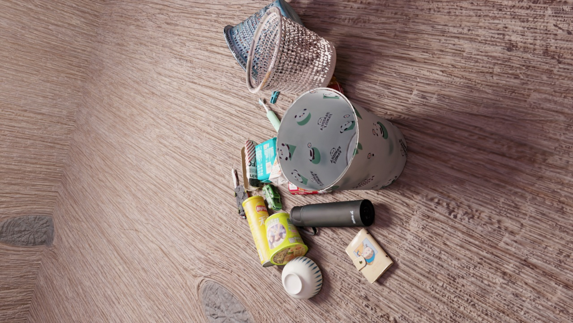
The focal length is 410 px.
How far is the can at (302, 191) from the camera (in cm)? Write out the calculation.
Edges: (288, 182), (331, 191)
Actual size ≈ 12.7 cm
Size in pixels = √((331 - 288)² + (191 - 182)²) = 44 px
Distance from the camera = focal length · actual size / size in pixels = 410 · 12.7 / 44 = 118.3 cm
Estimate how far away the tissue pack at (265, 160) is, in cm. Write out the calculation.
Edges: (267, 139), (266, 182)
Actual size ≈ 13.5 cm
Size in pixels = √((267 - 266)² + (182 - 139)²) = 43 px
Distance from the camera = focal length · actual size / size in pixels = 410 · 13.5 / 43 = 128.7 cm
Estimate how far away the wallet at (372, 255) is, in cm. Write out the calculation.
Edges: (352, 239), (383, 273)
Actual size ≈ 11.5 cm
Size in pixels = √((383 - 352)² + (273 - 239)²) = 46 px
Distance from the camera = focal length · actual size / size in pixels = 410 · 11.5 / 46 = 102.5 cm
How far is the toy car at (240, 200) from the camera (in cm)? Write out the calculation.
Edges: (238, 185), (245, 218)
Actual size ≈ 11.1 cm
Size in pixels = √((245 - 238)² + (218 - 185)²) = 34 px
Distance from the camera = focal length · actual size / size in pixels = 410 · 11.1 / 34 = 133.9 cm
